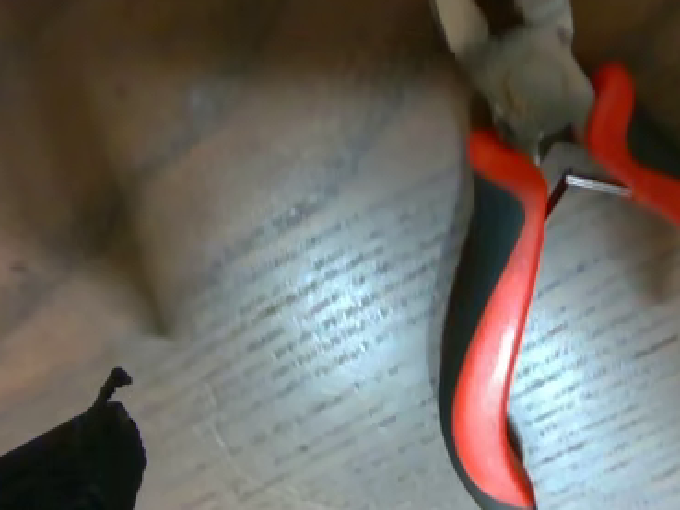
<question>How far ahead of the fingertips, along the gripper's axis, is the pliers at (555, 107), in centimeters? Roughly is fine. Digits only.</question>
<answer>1</answer>
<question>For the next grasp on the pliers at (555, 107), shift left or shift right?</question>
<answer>right</answer>
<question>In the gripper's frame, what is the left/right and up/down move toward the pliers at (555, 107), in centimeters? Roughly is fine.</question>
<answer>right 2 and up 5</answer>
